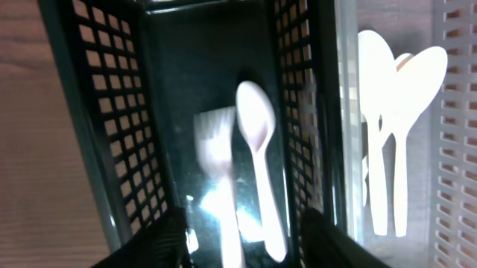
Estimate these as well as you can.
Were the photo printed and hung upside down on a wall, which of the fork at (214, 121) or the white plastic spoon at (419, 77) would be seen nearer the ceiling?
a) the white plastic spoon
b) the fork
b
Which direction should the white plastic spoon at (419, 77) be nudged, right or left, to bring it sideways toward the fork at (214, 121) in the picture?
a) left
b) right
a
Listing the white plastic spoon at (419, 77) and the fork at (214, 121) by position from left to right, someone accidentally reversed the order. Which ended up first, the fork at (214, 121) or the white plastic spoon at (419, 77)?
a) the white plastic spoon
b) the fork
a
